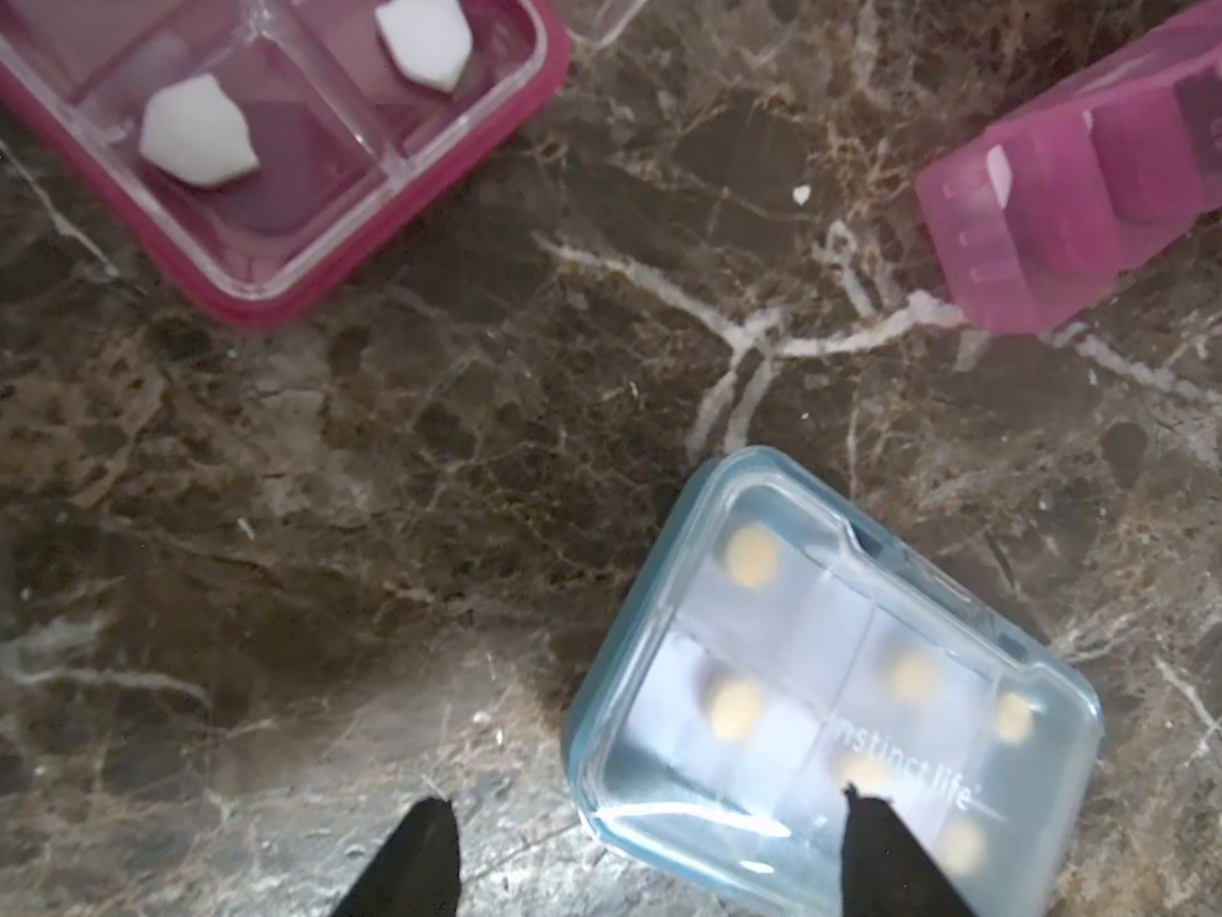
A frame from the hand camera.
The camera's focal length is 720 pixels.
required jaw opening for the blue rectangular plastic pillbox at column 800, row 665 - 3 inches.
